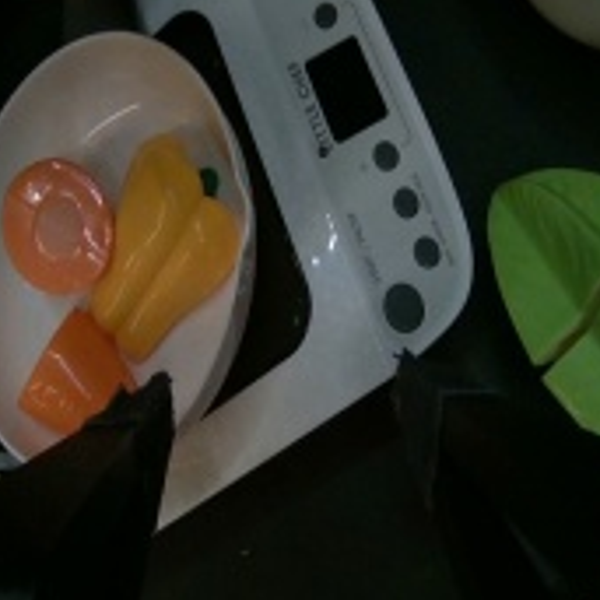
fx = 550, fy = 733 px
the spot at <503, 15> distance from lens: 22 cm
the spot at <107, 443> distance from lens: 10 cm
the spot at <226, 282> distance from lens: 19 cm
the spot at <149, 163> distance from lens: 19 cm
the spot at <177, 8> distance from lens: 22 cm
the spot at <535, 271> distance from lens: 17 cm
